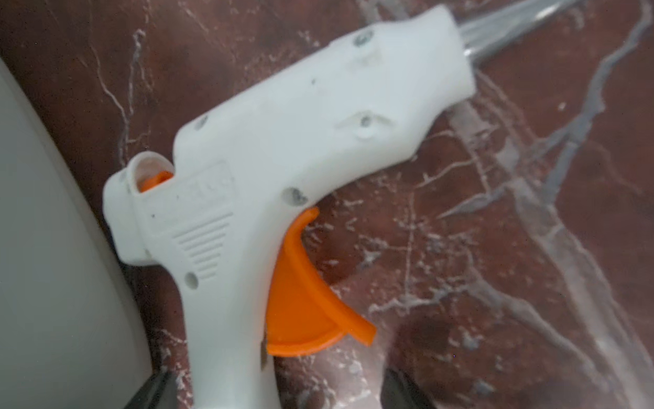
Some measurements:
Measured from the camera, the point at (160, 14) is 107 millimetres away.
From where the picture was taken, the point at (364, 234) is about 102 millimetres away.
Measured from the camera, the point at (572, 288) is 92 millimetres away.
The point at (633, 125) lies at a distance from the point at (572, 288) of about 35 millimetres.
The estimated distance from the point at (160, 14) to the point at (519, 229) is 120 millimetres.
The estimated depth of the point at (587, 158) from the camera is 87 millimetres.
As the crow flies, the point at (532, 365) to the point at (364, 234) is 49 millimetres.
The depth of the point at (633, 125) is 84 millimetres.
